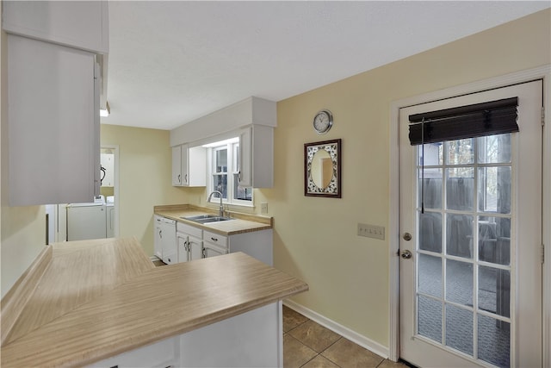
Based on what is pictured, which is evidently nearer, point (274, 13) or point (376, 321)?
point (274, 13)

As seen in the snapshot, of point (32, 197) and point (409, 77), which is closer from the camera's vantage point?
point (32, 197)

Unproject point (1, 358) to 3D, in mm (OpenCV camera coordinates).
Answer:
(-789, 503, 737)

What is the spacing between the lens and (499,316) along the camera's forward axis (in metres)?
1.58

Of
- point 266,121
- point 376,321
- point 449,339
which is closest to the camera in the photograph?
point 449,339

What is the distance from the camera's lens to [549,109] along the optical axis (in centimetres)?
139

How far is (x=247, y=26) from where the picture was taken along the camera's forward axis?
5.03ft

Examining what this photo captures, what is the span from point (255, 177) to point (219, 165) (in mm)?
1539

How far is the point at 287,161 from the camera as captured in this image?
292 cm

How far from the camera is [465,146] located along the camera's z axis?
1.72m

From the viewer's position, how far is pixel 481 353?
5.42 ft

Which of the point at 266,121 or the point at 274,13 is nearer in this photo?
the point at 274,13

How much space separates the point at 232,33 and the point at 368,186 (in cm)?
155

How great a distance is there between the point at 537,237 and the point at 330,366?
63.1 inches

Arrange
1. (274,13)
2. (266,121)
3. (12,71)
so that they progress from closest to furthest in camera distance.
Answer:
1. (12,71)
2. (274,13)
3. (266,121)

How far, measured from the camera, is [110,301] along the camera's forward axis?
1.09 metres

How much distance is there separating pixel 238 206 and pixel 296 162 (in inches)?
51.6

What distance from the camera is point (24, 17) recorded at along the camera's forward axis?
38.1 inches

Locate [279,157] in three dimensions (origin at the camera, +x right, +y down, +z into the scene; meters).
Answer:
(0.05, -0.32, 3.03)

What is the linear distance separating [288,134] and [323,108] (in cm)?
53

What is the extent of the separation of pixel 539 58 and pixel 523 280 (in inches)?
49.4

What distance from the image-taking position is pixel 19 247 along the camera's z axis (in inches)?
43.7

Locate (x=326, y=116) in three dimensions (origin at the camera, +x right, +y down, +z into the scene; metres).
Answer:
(0.50, -0.65, 2.48)
